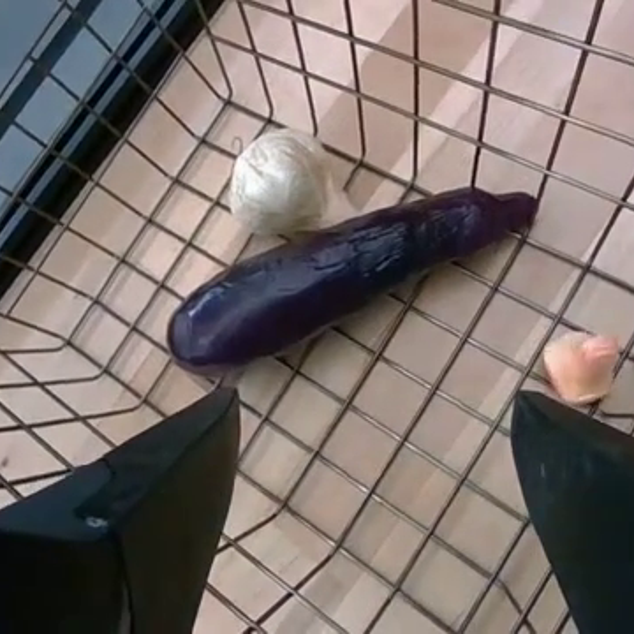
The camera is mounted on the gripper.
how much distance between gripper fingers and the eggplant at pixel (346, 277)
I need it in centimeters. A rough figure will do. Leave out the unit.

12

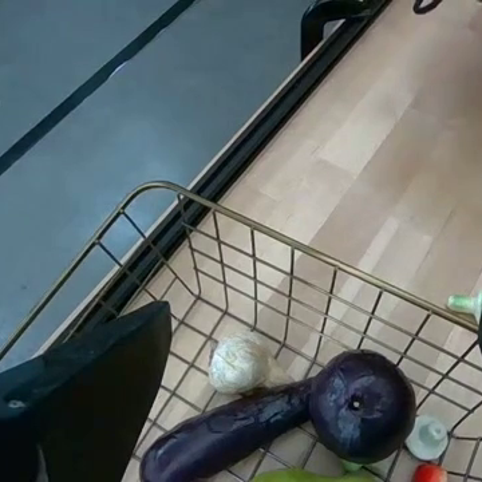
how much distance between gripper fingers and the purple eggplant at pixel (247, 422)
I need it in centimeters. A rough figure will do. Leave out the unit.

22

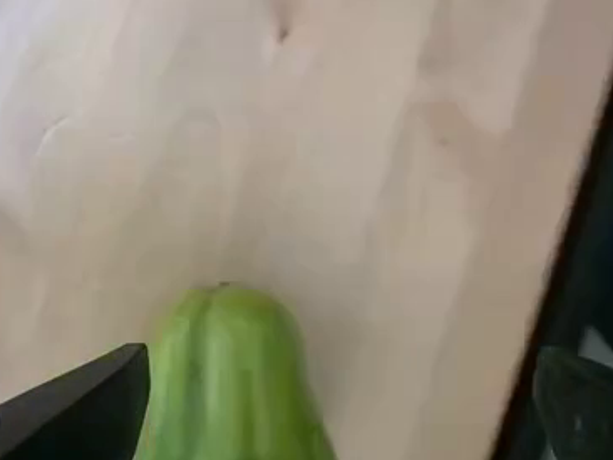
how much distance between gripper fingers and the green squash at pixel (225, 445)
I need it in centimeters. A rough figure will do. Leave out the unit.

5

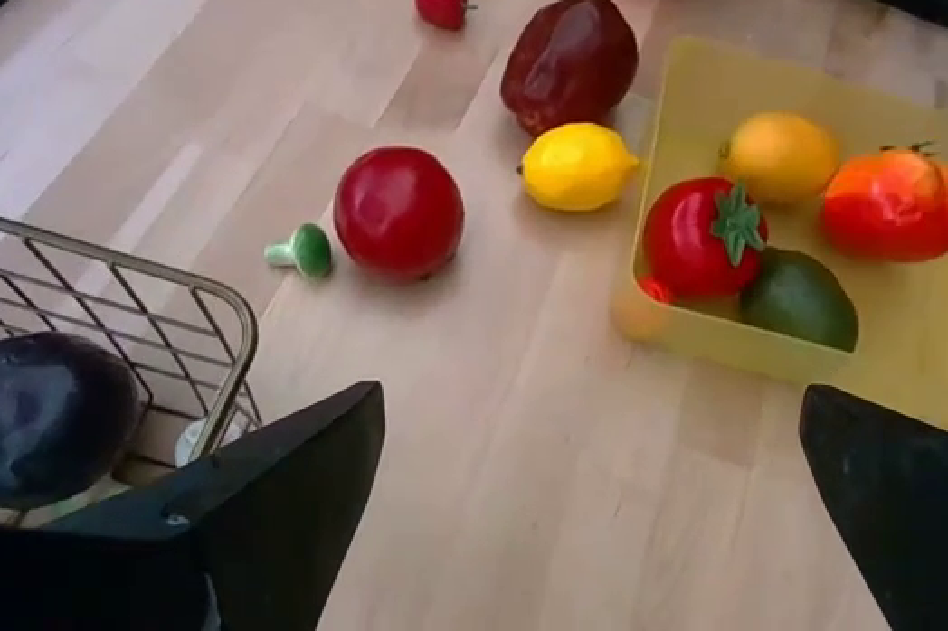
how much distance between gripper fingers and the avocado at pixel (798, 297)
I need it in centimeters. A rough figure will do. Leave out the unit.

25

